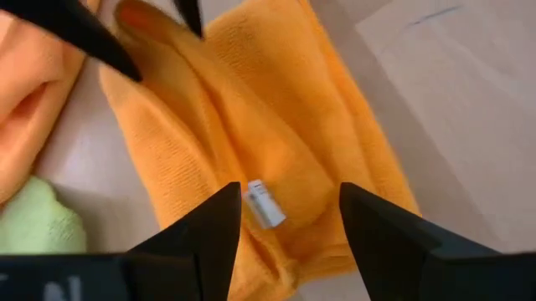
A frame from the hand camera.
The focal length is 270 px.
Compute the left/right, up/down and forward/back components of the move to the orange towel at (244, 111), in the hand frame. left: 2.1 cm; up: 2.9 cm; forward: 3.0 cm
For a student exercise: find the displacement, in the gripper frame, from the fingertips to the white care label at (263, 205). left: 1.2 cm; down: 0.9 cm; forward: 0.9 cm
